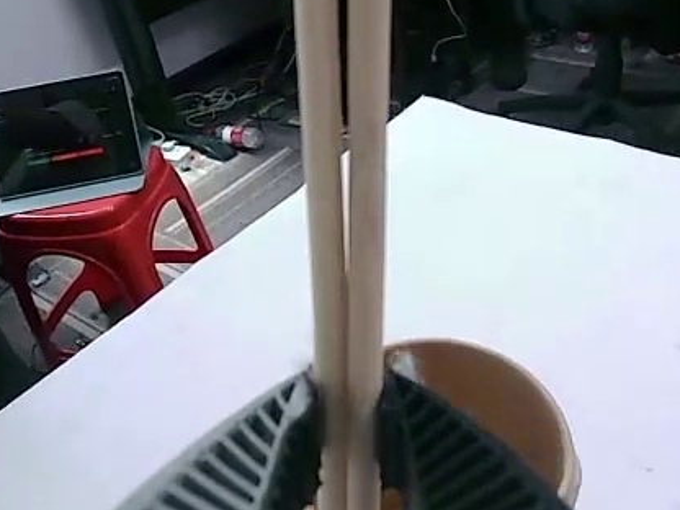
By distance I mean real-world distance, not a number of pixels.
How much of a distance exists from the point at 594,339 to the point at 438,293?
96 mm

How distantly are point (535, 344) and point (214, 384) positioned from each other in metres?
0.189

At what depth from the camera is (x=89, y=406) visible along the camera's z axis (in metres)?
0.443

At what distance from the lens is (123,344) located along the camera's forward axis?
0.472m

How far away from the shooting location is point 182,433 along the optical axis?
1.378 feet

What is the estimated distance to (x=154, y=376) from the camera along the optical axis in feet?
1.482

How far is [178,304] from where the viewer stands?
490 mm

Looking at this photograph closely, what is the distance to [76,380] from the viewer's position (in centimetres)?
45.7

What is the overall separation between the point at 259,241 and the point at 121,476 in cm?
18.4

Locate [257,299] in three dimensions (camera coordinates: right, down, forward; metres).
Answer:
(-0.054, 0.029, 0.486)

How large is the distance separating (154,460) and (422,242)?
217mm

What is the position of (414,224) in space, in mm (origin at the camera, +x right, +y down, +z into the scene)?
(52, -21, 513)

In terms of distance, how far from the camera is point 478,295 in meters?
0.459

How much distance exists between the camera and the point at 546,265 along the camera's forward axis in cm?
47.0

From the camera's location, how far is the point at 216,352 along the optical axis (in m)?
0.460

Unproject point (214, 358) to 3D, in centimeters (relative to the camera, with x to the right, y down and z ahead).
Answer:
(-7.6, 6.3, 45.6)
